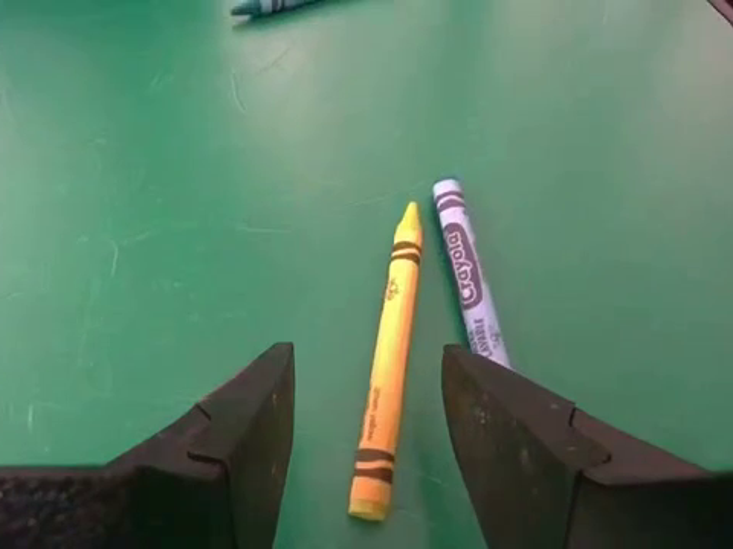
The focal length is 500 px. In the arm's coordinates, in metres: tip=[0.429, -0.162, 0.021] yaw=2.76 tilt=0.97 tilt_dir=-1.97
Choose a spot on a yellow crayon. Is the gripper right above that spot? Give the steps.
Yellow crayon: at (385, 363)
Where the gripper would land: (365, 388)
Error right in the picture ~ 0.005 m
Error up in the picture ~ 0.006 m
Picture right, in the arm's axes = (cos(yaw), sin(yaw)) = (cos(2.76), sin(2.76)) = (-0.928, 0.372)
Picture up, in the arm's axes = (-sin(yaw), cos(yaw)) = (-0.372, -0.928)
Move = error right * picture right + error up * picture up = 0.005 * (-0.928, 0.372) + 0.006 * (-0.372, -0.928) = (-0.007, -0.004) m
Target = tip + move = (0.429, -0.162) + (-0.007, -0.004) = (0.422, -0.166) m
Length of the move = sqrt((-0.007)**2 + (-0.004)**2) = 0.008 m
Lined up (within 0.02 m)? 0.008 < 0.02, so yes
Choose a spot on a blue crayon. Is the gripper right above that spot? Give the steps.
Blue crayon: at (469, 275)
Where the gripper would land: (365, 388)
Error right in the picture ~ 0.030 m
Error up in the picture ~ 0.033 m
Picture right, in the arm's axes = (cos(yaw), sin(yaw)) = (cos(2.76), sin(2.76)) = (-0.928, 0.372)
Picture up, in the arm's axes = (-sin(yaw), cos(yaw)) = (-0.372, -0.928)
Move = error right * picture right + error up * picture up = 0.030 * (-0.928, 0.372) + 0.033 * (-0.372, -0.928) = (-0.040, -0.019) m
Target = tip + move = (0.429, -0.162) + (-0.040, -0.019) = (0.389, -0.181) m
Length of the move = sqrt((-0.040)**2 + (-0.019)**2) = 0.044 m
Lined up (within 0.02 m)? 0.044 >= 0.02, so no
